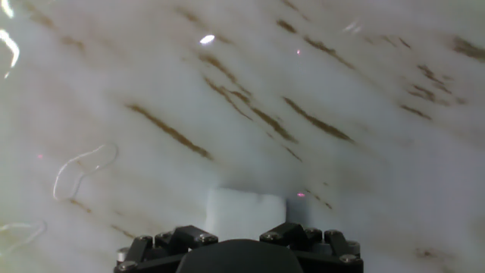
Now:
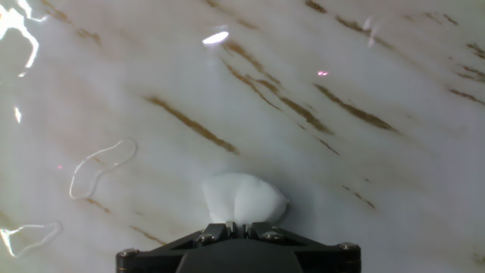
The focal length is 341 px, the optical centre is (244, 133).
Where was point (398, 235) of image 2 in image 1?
[351, 233]
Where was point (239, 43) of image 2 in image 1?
[215, 56]
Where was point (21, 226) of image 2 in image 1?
[6, 224]
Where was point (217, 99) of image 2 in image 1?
[193, 108]
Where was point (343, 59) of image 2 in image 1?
[309, 75]
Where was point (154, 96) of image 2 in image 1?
[135, 104]
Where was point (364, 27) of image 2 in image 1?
[329, 47]
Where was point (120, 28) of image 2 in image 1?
[102, 38]
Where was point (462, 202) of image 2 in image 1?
[407, 205]
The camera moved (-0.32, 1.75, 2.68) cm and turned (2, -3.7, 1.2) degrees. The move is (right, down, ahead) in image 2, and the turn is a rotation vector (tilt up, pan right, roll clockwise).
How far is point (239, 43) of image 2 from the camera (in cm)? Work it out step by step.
Match in image 1: (215, 56)
Lens distortion: small
Corrected for the turn = (215, 56) rotated by (-2, 3.7, -1.2) degrees = (236, 69)
Shift in y = 69 − 43 = 26 px
Pixels from centre = 69 − 133 = -64 px
Depth = (focal length × move down − pixels from centre × move ahead) ÷ shift = (341 × 1.75 − (-64) × 2.68) ÷ 26 = (596.75 − (-171.52)) ÷ 26 = 768.27 ÷ 26 = 29.5 cm
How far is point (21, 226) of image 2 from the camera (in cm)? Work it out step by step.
Match in image 1: (6, 224)
Lens distortion: small
Corrected for the turn = (6, 224) rotated by (-2, 3.7, -1.2) degrees = (37, 237)
Shift in x = 37 − 21 = 16 px
Pixels from centre = 37 − 244 = -207 px
Depth = (focal length × move right − pixels from centre × move ahead) ÷ shift = (341 × (-0.32) − (-207) × 2.68) ÷ 16 = (-109.12 − (-554.76)) ÷ 16 = 445.64 ÷ 16 = 27.9 cm
